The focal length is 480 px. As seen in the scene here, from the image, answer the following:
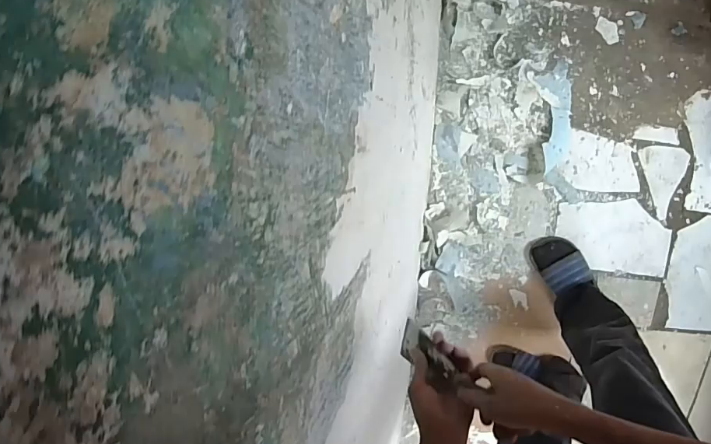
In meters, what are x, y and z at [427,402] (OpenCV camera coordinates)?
(0.080, 0.204, 0.510)

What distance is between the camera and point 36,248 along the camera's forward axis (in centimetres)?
16.8

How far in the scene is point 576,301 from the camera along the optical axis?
99.2cm

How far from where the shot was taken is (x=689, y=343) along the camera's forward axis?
1.004 metres

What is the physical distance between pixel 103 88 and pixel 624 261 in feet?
3.764

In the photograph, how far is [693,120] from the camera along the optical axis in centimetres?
92.7

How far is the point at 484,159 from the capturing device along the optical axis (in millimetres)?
1099

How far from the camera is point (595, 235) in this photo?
3.429 ft

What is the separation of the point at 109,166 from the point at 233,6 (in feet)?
0.464

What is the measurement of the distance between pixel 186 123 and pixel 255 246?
13.1cm

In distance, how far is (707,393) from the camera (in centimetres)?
100.3

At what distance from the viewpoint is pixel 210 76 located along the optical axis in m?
0.275

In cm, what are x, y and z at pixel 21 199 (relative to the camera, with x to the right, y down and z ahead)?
(-13.5, -0.8, 15.8)

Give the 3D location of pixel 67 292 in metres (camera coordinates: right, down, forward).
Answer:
(-0.132, 0.032, 0.188)

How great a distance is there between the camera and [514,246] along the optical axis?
1.112m
